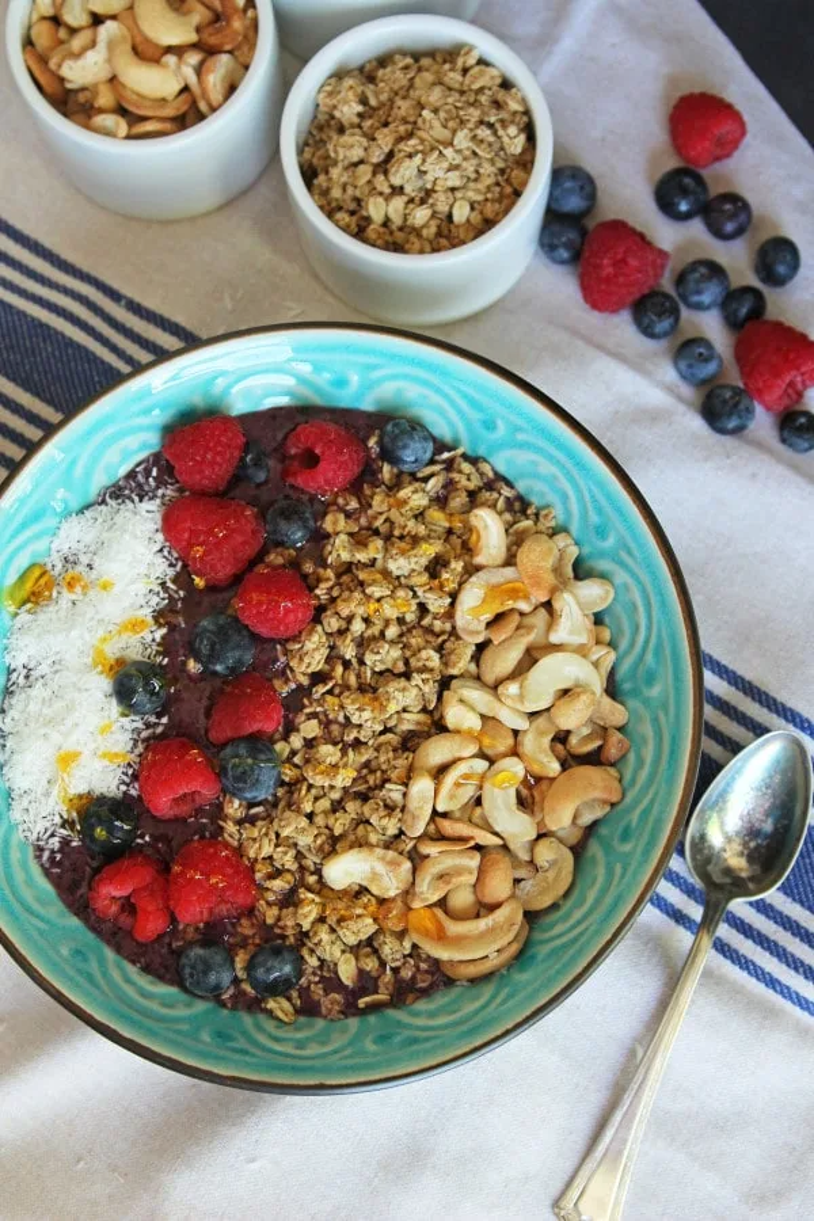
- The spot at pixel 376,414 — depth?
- Approx. 19.2 inches
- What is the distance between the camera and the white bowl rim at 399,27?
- Approx. 19.9 inches
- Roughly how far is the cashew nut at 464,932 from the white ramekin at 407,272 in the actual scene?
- Approx. 6.4 inches
